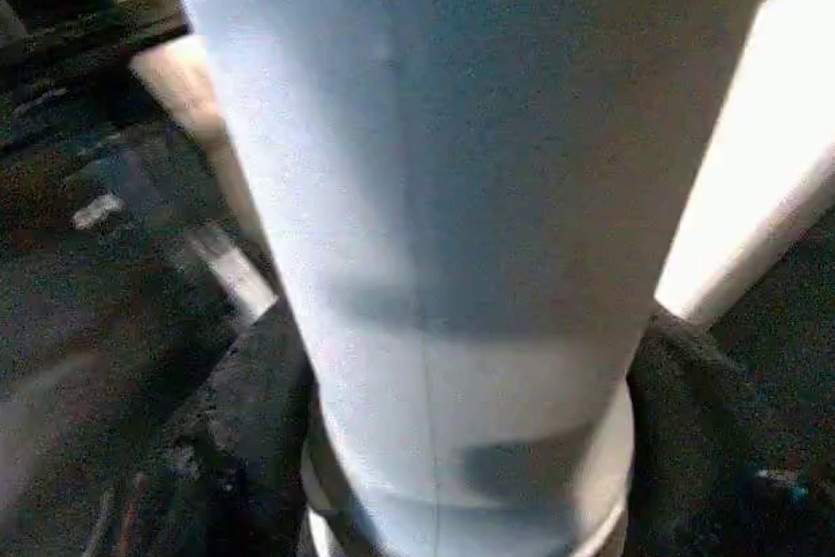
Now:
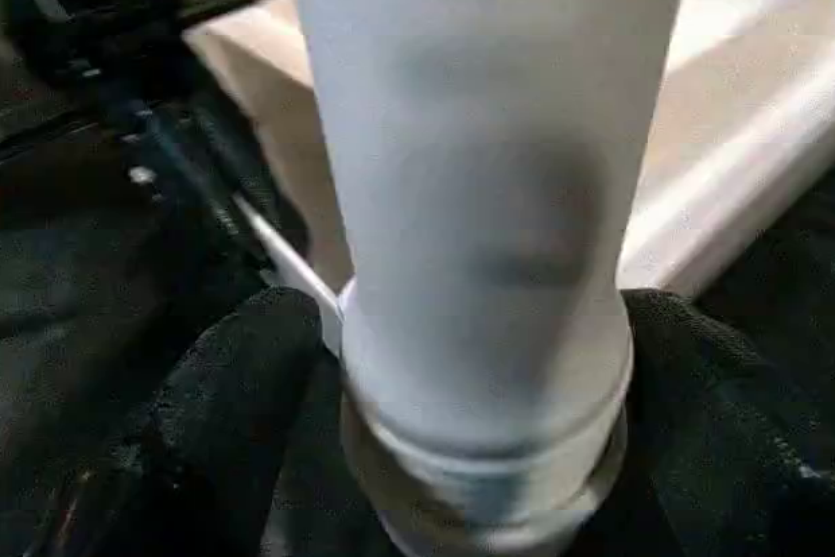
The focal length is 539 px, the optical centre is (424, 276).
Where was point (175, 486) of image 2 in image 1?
on the gripper
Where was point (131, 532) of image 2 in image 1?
on the gripper
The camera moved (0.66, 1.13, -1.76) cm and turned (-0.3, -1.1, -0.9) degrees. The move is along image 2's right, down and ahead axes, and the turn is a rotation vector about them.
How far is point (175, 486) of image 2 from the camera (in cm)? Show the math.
Same point in image 1: it moves with the camera, so can't triangulate
Depth by eye ≈ 5.4 cm
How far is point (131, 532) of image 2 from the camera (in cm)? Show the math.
Same point in image 1: it moves with the camera, so can't triangulate
Depth by eye ≈ 5.0 cm
